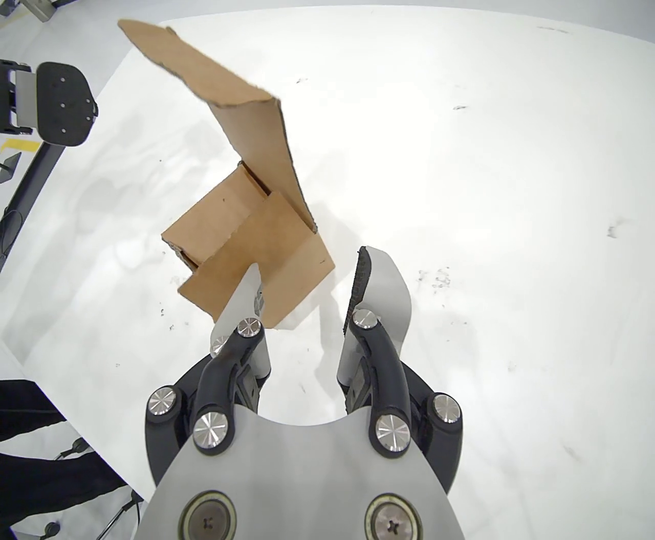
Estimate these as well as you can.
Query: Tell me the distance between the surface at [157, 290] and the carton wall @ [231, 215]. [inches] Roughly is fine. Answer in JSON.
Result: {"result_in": 6}
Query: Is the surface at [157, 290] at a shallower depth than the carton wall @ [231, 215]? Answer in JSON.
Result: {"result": false}
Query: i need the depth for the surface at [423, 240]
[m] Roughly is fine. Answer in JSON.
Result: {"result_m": 0.20}
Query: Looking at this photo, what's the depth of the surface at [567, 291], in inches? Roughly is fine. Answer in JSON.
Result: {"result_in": 6}
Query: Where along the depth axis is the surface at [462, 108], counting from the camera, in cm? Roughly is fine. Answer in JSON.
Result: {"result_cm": 22}
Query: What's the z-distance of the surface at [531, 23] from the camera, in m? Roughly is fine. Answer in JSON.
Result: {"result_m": 0.22}
